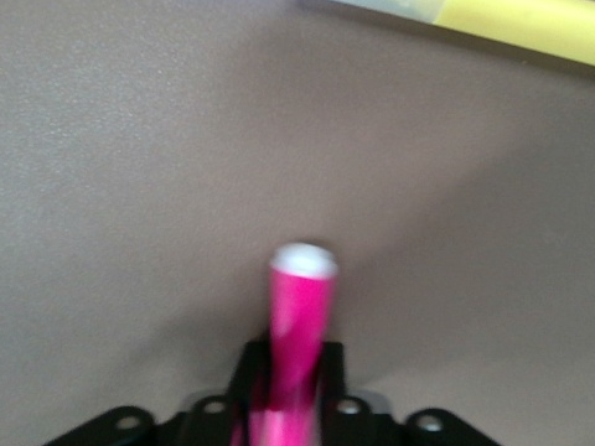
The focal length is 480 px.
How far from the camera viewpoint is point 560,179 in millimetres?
142

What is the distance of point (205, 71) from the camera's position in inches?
5.32

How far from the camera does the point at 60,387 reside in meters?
0.166

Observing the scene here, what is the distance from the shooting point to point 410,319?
0.515ft

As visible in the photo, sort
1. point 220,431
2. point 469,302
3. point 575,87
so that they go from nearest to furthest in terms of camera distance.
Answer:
point 220,431
point 575,87
point 469,302

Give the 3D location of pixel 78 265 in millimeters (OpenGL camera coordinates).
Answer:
(-67, -13, -153)

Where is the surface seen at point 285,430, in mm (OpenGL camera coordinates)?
(-3, -66, -156)

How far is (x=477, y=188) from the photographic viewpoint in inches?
5.66

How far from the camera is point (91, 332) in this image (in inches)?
6.30

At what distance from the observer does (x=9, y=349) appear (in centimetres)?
16.2

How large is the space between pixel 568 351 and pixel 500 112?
0.087m

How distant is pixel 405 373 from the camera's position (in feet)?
0.535

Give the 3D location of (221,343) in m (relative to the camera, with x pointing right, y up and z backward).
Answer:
(-0.025, -0.039, -0.161)

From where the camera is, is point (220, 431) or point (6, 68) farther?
point (6, 68)

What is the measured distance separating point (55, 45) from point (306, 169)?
3.06 inches

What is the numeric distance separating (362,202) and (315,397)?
65 mm

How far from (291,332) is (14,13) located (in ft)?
0.387

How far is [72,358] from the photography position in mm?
163

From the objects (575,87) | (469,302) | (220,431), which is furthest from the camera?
(469,302)

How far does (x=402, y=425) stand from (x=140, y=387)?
91mm

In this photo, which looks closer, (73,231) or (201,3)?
(201,3)

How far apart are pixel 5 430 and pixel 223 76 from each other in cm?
14.0

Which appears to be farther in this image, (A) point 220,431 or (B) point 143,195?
(B) point 143,195
